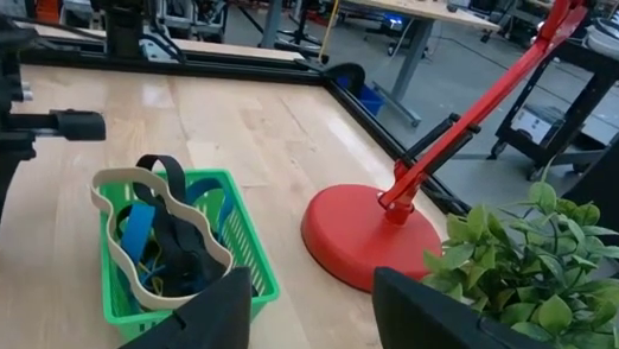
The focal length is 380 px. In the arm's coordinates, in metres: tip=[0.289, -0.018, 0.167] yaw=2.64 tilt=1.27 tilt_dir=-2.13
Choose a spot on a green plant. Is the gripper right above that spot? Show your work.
Green plant: pixel (534, 261)
Going straight down, the gripper lands: below the image
Gap right in the image ≈ 0.160 m
Gap up in the image ≈ 0.090 m
Image right, in the arm's axes = (cos(yaw), sin(yaw)) = (cos(2.64), sin(2.64)) = (-0.877, 0.481)
Image up, in the arm's axes = (-sin(yaw), cos(yaw)) = (-0.481, -0.877)
Move = gap right × image right + gap up × image up = 0.160 × (-0.877, 0.481) + 0.090 × (-0.481, -0.877) = (-0.184, -0.002) m
Goal = tip + move = (0.289, -0.018) + (-0.184, -0.002) = (0.105, -0.020) m
Length of the move = √((-0.184)² + (-0.002)²) = 0.184 m
Lined up (within 0.02 m)? 0.184 ≥ 0.02, so no
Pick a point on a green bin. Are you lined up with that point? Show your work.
Green bin: pixel (262, 272)
Going straight down, the gripper lands: below the image
Gap right in the image ≈ 0.005 m
Gap up in the image ≈ 0.120 m
Image right, in the arm's axes = (cos(yaw), sin(yaw)) = (cos(2.64), sin(2.64)) = (-0.877, 0.481)
Image up, in the arm's axes = (-sin(yaw), cos(yaw)) = (-0.481, -0.877)
Move = gap right × image right + gap up × image up = 0.005 × (-0.877, 0.481) + 0.120 × (-0.481, -0.877) = (-0.062, -0.103) m
Goal = tip + move = (0.289, -0.018) + (-0.062, -0.103) = (0.227, -0.121) m
Length of the move = √((-0.062)² + (-0.103)²) = 0.120 m
Lined up (within 0.02 m)? 0.120 ≥ 0.02, so no
